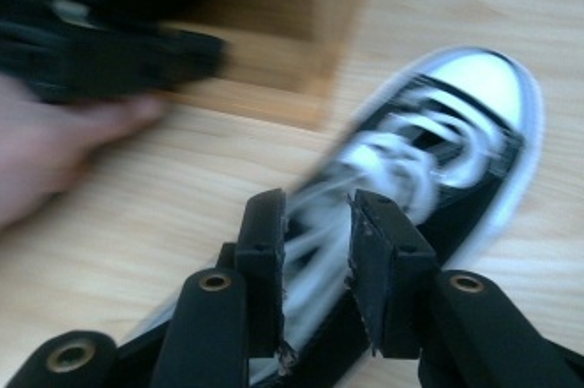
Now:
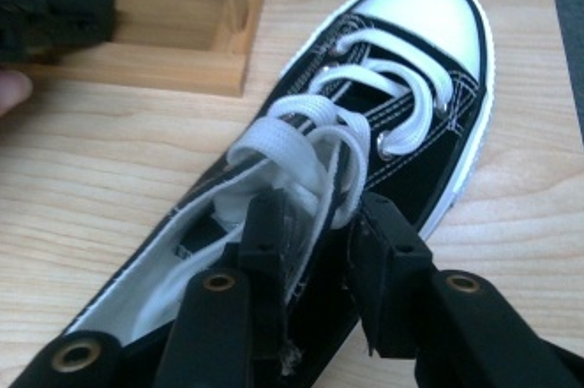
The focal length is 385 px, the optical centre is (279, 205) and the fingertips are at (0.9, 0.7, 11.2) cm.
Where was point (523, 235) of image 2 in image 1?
[555, 273]
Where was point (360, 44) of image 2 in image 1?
[424, 99]
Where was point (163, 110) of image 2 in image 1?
[255, 135]
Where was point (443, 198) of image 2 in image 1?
[486, 230]
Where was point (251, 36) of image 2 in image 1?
[330, 83]
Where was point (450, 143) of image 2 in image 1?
[495, 186]
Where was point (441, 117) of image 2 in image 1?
[489, 164]
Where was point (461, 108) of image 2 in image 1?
[506, 158]
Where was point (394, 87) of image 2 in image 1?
[450, 135]
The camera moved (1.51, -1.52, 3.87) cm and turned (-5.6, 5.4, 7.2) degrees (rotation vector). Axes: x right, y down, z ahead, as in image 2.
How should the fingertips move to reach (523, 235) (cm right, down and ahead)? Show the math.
Same point in image 1: (555, 273)
Lens distortion: small
Without the rotation = (555, 273) rotated by (5.6, -5.4, -7.2) degrees = (505, 201)
Parallax in y = 201 - 235 = -34 px
Pixels from centre = 201 - 205 = -4 px
Depth = (focal length * move down - pixels from centre * move ahead) / parallax = (385 * (-1.52) - (-4) * 3.87) / (-34) = (-585.2 - (-15.48)) / (-34) = -569.72 / (-34) = 16.8 cm
Right of the camera = (x - centre x) * depth / focal length = (523 - 279) * 16.8 / 385 = 10.6 cm
Down from the camera = (y - centre y) * depth / focal length = (235 - 205) * 16.8 / 385 = 1.3 cm
Offset = (right, down, depth) - fingertips = (10.6, 1.3, 16.8) - (0.9, 0.7, 11.2) = (9.7, 0.6, 5.6) cm
Between the fingers? no
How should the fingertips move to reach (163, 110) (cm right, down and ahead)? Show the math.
Same point in image 1: (255, 135)
Lens distortion: small
Without the rotation = (255, 135) rotated by (5.6, -5.4, -7.2) degrees = (206, 100)
Parallax in x = 206 - 163 = 43 px
Pixels from centre = 206 - 279 = -73 px
Depth = (focal length * move right - pixels from centre * move ahead) / parallax = (385 * 1.51 - (-73) * 3.87) / 43 = (581.35 - (-282.51)) / 43 = 863.86 / 43 = 20.1 cm
Right of the camera = (x - centre x) * depth / focal length = (163 - 279) * 20.1 / 385 = -6.1 cm
Down from the camera = (y - centre y) * depth / focal length = (110 - 205) * 20.1 / 385 = -5.0 cm
Offset = (right, down, depth) - fingertips = (-6.1, -5.0, 20.1) - (0.9, 0.7, 11.2) = (-7.0, -5.7, 8.9) cm
Between the fingers? no
